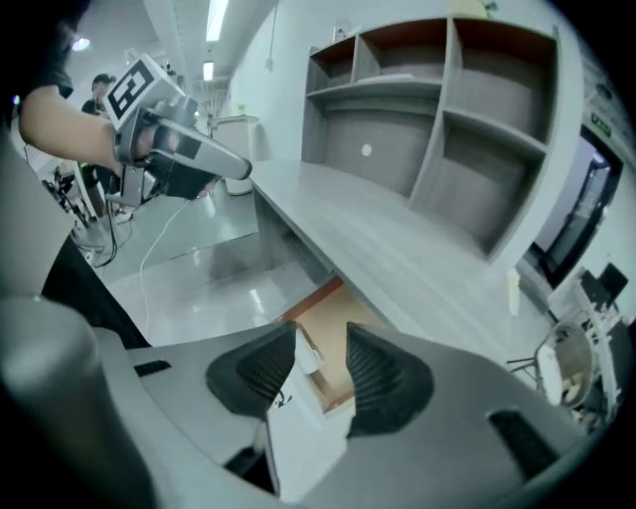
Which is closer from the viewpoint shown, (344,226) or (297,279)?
(344,226)

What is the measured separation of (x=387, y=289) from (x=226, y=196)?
1724mm

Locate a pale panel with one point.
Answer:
[299, 428]

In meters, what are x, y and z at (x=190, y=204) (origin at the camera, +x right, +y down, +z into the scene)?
(-1.300, -0.504, 1.220)

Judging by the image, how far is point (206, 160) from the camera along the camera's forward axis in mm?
111

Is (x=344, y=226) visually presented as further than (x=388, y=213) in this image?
No

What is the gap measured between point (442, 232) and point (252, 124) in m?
2.271

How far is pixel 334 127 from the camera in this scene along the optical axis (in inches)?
24.14

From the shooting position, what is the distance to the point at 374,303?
14.6 centimetres

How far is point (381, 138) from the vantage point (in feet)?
1.516

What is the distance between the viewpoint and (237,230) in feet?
3.097

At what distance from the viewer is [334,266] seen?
186 millimetres

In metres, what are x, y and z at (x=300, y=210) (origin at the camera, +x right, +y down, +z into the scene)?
(-0.034, -0.084, 0.283)

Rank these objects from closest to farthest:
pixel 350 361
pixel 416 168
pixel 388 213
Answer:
pixel 350 361, pixel 388 213, pixel 416 168

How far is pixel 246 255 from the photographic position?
3.229 feet

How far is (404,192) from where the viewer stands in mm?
472

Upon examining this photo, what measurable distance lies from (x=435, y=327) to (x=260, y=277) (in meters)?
1.056

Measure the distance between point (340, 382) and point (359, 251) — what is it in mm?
225
